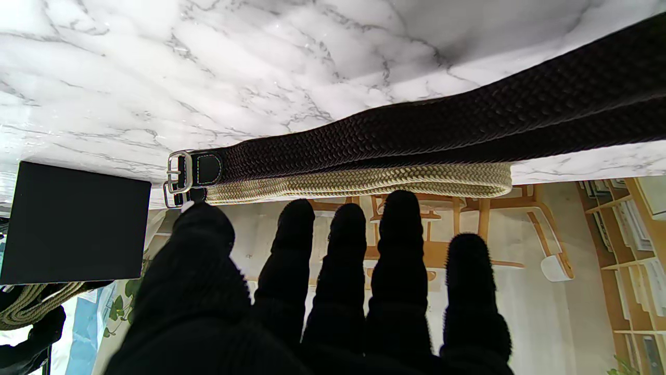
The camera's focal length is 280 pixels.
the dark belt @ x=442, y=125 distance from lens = 6.5 inches
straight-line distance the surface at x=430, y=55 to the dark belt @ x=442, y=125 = 1.7 inches
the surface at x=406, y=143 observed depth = 6.9 inches
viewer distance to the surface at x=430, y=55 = 5.3 inches
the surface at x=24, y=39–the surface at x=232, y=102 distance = 3.9 inches
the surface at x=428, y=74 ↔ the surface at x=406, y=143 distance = 1.6 inches
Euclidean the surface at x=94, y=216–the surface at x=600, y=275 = 33.5 inches
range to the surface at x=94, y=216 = 15.1 inches
